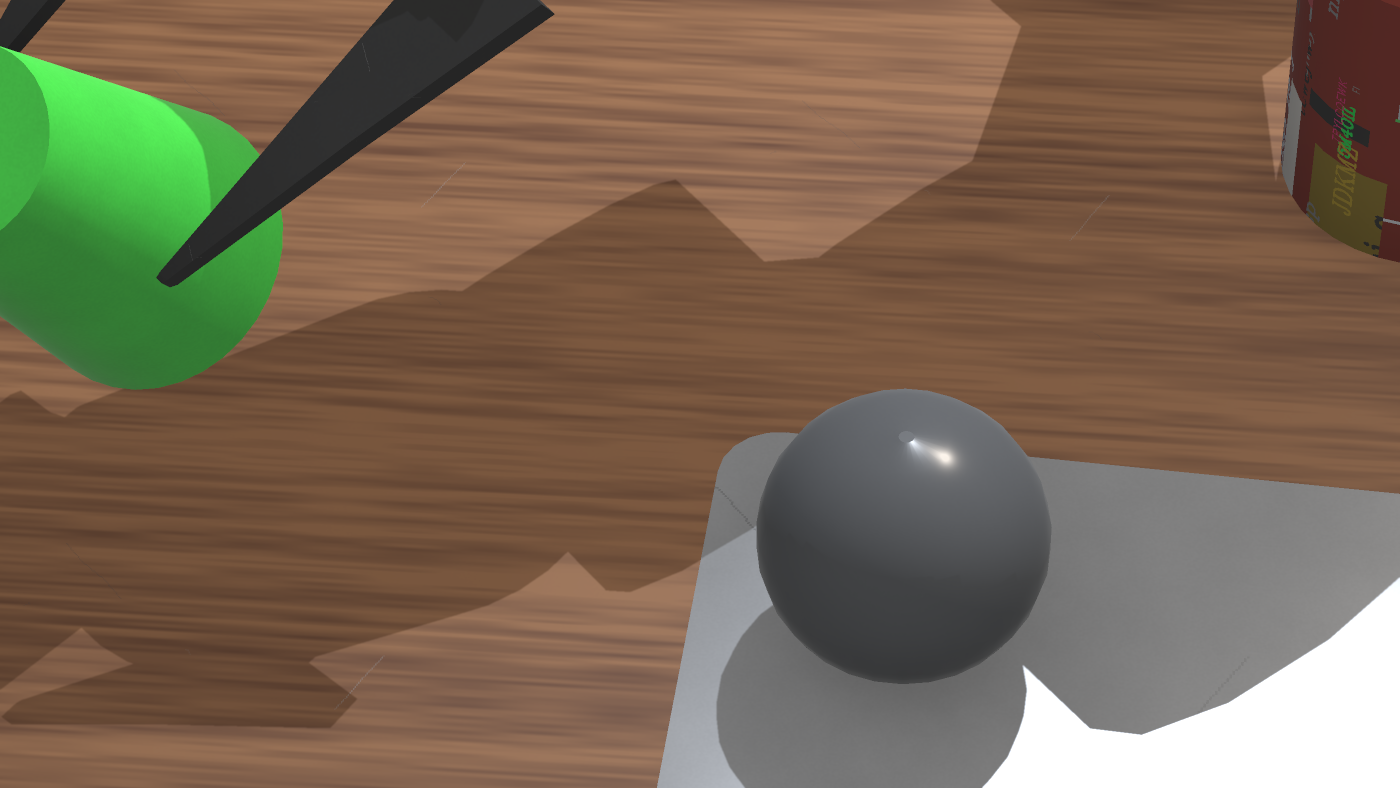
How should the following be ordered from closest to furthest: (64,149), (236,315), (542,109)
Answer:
(64,149) < (236,315) < (542,109)

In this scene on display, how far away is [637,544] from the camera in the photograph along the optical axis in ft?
3.801

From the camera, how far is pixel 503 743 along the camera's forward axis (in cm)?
111.8

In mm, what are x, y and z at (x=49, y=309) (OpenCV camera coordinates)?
(-144, -19, 1095)

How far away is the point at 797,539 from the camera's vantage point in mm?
1092

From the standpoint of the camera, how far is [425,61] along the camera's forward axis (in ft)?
3.540

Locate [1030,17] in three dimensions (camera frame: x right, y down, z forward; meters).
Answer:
(0.086, -0.098, 1.280)

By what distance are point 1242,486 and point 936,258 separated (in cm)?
10.4

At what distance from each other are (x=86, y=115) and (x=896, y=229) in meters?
0.240

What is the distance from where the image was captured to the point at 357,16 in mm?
1283

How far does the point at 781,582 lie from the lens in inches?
43.28

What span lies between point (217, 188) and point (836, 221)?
182mm

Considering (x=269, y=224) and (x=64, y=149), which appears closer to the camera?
(x=64, y=149)

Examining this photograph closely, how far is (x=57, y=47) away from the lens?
1.277 meters

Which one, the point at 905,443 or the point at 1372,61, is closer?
the point at 905,443

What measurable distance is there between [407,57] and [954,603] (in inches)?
6.68

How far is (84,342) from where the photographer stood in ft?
3.659

